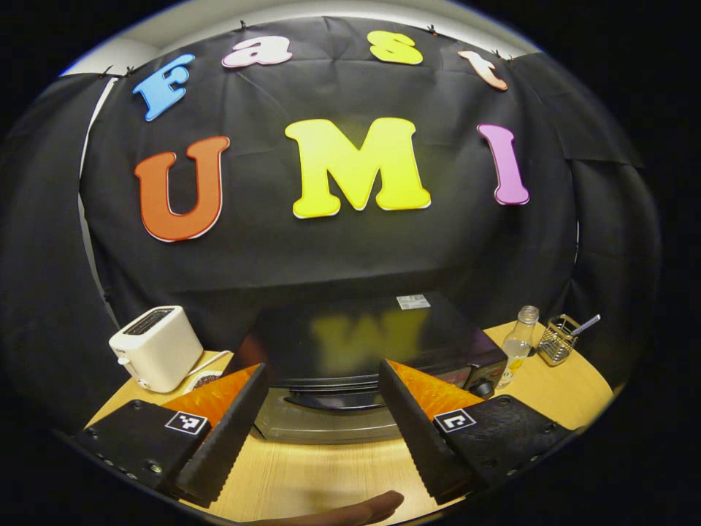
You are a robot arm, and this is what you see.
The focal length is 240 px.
The depth of the spot at column 320, row 113 is 48.3 centimeters.
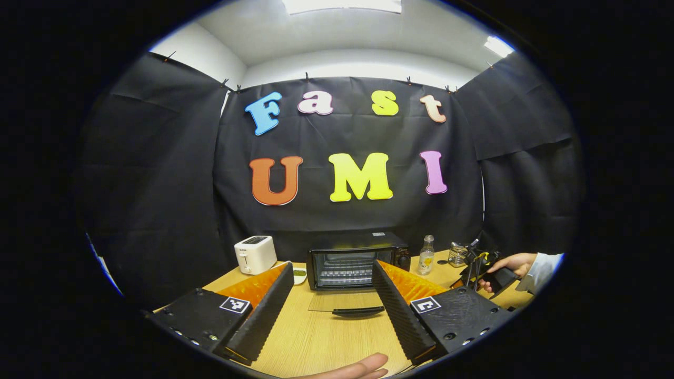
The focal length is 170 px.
The depth of the spot at column 343, row 96 is 91.2 centimeters.
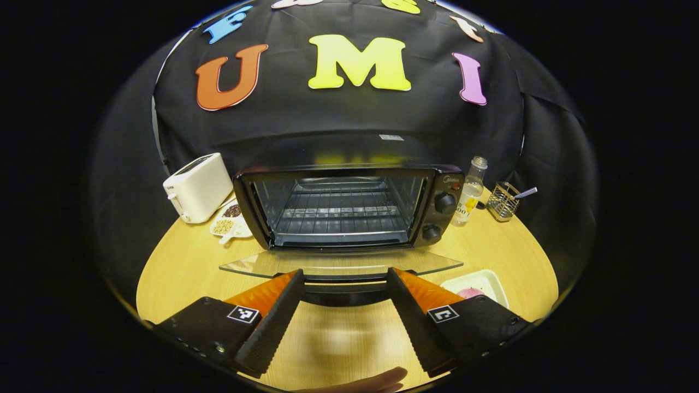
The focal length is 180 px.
The depth of the spot at column 417, row 238 is 29.3 centimeters.
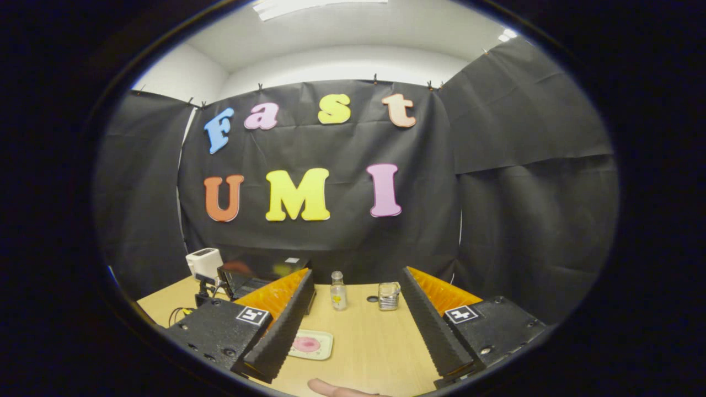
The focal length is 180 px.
The depth of the spot at column 341, row 298 is 56.9 centimeters.
